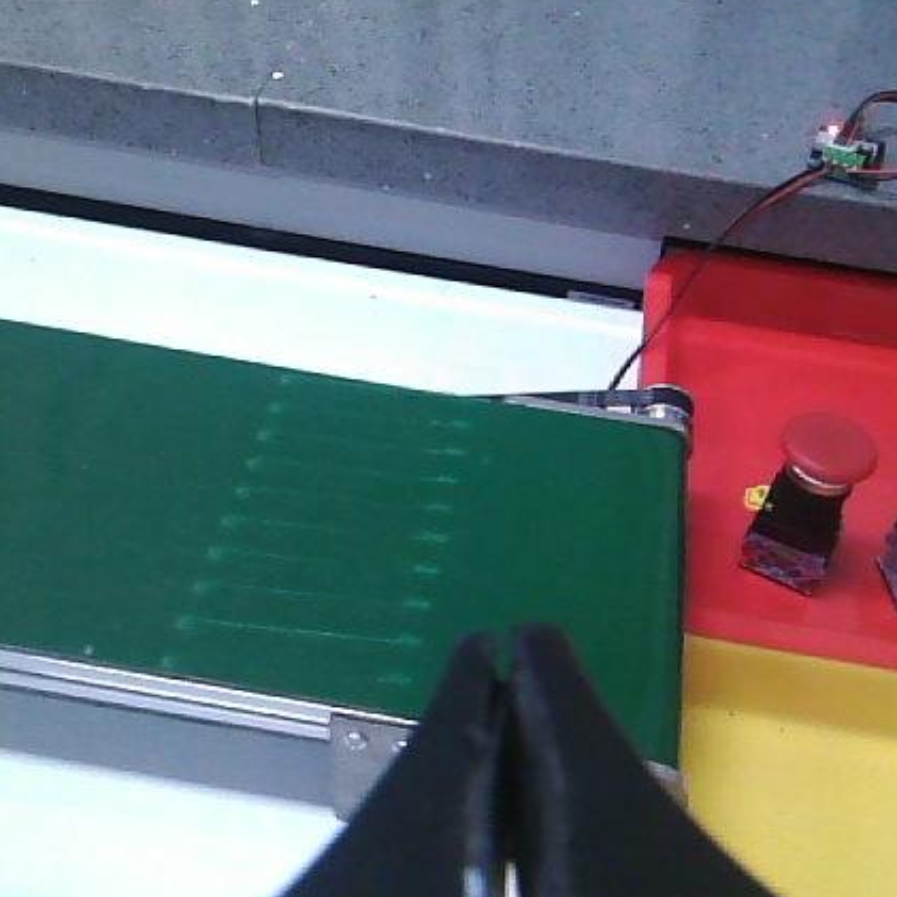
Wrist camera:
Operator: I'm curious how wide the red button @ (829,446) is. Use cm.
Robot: Roughly 3.6 cm
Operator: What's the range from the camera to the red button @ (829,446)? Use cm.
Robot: Roughly 41.8 cm
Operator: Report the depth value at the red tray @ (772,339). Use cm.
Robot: Roughly 58.4 cm
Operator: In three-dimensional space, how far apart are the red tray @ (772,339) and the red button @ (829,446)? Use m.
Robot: Roughly 0.176 m
